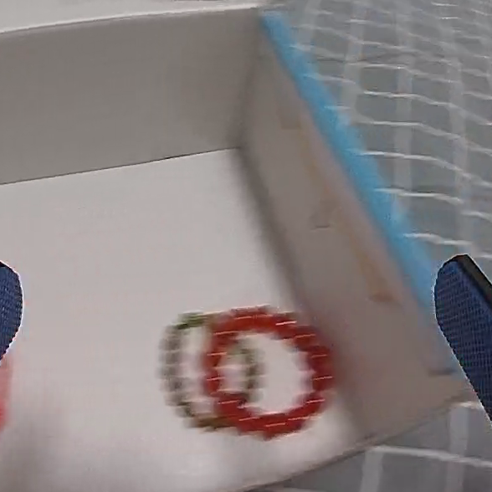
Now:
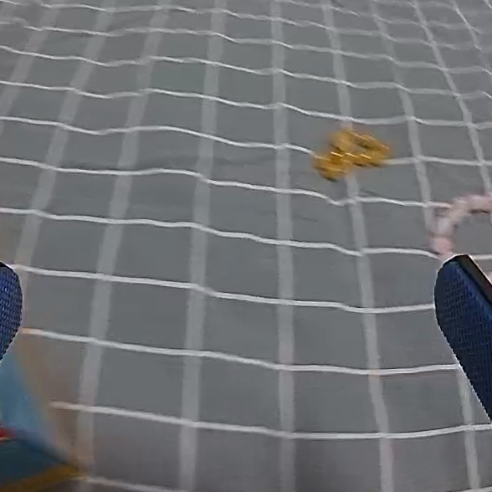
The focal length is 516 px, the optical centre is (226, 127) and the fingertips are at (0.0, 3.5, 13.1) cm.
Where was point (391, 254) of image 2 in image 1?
out of view
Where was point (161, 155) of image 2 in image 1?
[428, 182]
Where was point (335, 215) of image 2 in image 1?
out of view
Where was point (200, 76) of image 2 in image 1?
[447, 118]
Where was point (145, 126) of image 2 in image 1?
[414, 155]
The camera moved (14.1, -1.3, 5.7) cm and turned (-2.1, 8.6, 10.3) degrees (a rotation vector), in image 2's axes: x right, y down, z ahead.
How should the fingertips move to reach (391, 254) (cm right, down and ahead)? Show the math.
Same point in image 1: out of view, so can't triangulate
Depth ~ 29.0 cm
Right of the camera ~ 9.9 cm
Down from the camera ~ 7.6 cm
From the fingertips = (right, down, depth) - fingertips = (9.9, 7.6, 29.0) - (0.0, 3.5, 13.1) = (9.9, 4.1, 15.9) cm
Between the fingers? no
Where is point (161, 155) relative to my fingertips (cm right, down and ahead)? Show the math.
Same point in image 1: (428, 182)
Lens distortion: too large to triangulate
Depth ~ 32.6 cm
Right of the camera = (x - centre x) * depth / focal length = (161 - 226) * 32.6 / 516 = -4.1 cm
Down from the camera = (y - centre y) * depth / focal length = (155 - 127) * 32.6 / 516 = 1.8 cm
From the fingertips = (right, down, depth) - fingertips = (-4.1, 1.8, 32.6) - (0.0, 3.5, 13.1) = (-4.1, -1.7, 19.5) cm
Between the fingers? no
